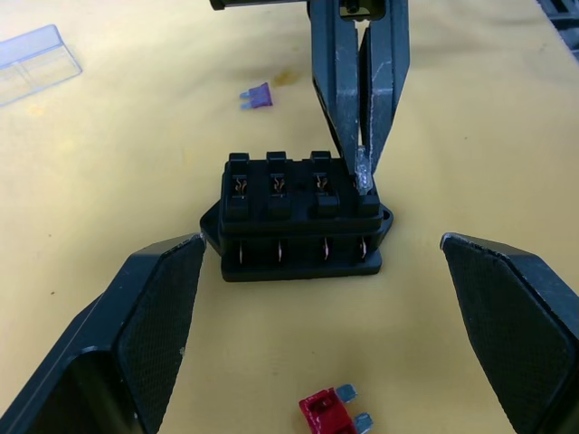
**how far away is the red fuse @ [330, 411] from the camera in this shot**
about 0.112m

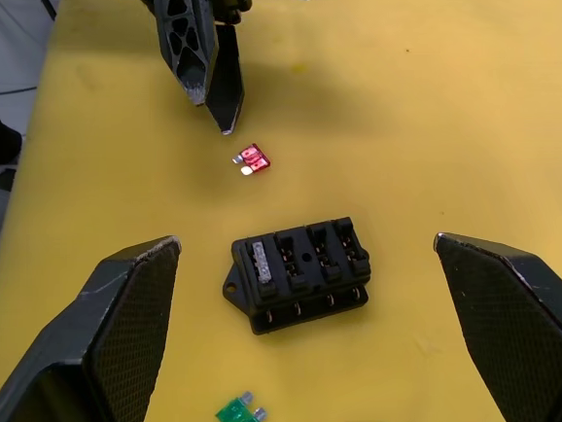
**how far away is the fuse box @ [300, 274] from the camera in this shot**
about 0.182m

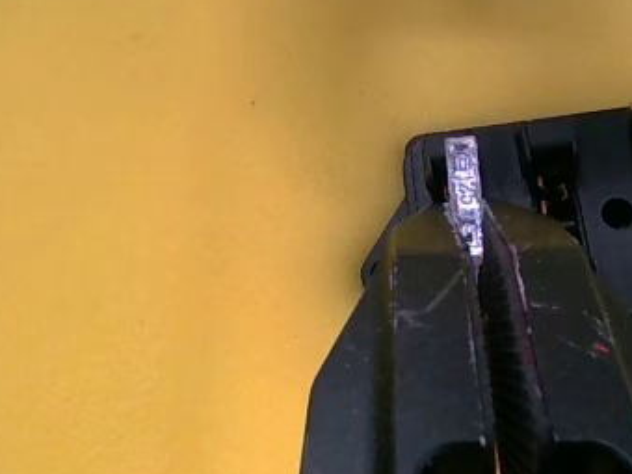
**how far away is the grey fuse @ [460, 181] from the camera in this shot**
about 0.105m

